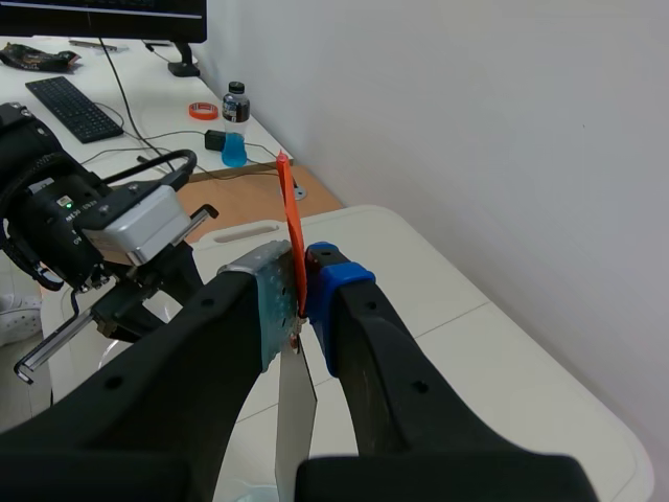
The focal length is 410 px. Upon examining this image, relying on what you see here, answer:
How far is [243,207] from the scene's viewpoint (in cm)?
101.4

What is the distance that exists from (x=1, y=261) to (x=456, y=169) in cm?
176.7

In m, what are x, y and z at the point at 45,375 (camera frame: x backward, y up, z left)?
(-1.321, -0.417, 0.967)

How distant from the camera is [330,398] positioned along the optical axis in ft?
1.463

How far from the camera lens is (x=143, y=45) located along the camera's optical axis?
1649mm

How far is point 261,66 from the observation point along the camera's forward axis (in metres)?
1.251

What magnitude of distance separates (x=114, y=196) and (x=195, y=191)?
84.1cm

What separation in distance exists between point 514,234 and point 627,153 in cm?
21.1

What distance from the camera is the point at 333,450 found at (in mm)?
408

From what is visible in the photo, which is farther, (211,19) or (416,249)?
(211,19)

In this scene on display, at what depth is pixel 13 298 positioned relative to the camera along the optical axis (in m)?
1.403

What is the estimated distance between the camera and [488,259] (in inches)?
29.62

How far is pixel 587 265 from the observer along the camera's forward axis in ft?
1.979

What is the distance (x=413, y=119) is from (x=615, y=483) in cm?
65.3

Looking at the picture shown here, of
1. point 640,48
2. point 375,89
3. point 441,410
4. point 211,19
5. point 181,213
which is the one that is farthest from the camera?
point 211,19

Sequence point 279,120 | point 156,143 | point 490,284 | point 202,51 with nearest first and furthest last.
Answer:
point 490,284, point 156,143, point 279,120, point 202,51

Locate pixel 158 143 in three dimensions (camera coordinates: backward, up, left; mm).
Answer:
(-1132, 292, 508)

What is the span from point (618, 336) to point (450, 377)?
292 mm

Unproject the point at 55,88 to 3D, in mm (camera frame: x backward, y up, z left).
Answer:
(-1230, 489, 869)

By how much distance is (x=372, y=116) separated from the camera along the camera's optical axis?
2.976 ft

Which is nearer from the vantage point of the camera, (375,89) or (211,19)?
(375,89)

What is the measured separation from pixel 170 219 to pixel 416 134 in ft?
2.207

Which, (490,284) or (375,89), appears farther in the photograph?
(375,89)
